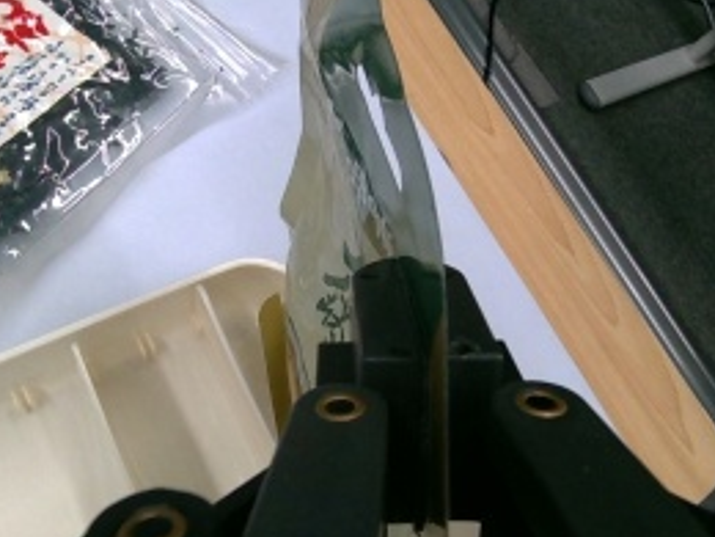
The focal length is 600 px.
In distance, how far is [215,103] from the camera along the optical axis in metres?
0.316

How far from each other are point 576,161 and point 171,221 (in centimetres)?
117.1

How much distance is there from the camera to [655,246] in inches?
50.71

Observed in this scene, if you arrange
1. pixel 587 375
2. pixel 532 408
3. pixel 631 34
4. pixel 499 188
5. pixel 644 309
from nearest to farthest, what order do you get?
pixel 532 408, pixel 587 375, pixel 499 188, pixel 644 309, pixel 631 34

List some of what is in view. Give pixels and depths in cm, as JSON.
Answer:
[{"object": "cream plastic bin", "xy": [17, 419], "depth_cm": 23.7}]

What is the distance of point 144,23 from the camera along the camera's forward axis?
0.301 m

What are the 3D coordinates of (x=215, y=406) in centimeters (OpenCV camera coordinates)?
(-6.2, 6.0, 26.2)

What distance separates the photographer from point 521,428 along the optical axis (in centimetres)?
6.7

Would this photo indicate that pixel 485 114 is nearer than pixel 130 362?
No

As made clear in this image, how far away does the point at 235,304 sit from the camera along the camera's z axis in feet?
0.856

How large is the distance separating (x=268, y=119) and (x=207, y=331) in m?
0.125

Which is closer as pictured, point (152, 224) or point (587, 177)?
point (152, 224)

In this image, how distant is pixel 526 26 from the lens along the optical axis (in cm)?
138.7

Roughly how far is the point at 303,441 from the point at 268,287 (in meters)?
0.190

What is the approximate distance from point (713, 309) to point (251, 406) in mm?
1294

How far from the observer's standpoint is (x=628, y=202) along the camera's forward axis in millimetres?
1303

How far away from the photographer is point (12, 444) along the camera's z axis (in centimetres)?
23.4

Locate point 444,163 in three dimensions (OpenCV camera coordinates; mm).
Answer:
(50, -60, 347)
